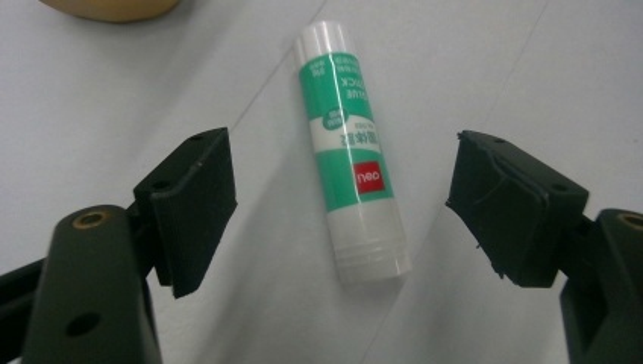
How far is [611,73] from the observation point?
15.2 cm

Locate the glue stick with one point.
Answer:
(349, 149)

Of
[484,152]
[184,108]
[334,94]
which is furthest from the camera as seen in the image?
[184,108]

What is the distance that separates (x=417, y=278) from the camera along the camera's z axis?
0.418ft

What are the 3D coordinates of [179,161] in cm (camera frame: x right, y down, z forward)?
(-3.6, -0.5, 8.4)

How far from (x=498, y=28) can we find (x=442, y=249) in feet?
0.35

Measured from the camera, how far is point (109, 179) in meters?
0.13

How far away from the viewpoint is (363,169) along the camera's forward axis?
0.11m

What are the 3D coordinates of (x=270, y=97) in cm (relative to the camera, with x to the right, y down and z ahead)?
(-2.1, -3.6, 14.1)

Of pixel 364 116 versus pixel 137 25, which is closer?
pixel 364 116

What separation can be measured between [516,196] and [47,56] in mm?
186

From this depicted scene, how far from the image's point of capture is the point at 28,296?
0.211 feet

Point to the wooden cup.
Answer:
(114, 6)

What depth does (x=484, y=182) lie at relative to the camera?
3.69 inches

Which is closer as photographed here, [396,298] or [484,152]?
[484,152]

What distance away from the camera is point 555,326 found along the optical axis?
0.413 feet

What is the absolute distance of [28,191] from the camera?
0.13 m

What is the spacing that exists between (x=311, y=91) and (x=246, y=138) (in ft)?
0.11

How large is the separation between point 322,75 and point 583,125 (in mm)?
121
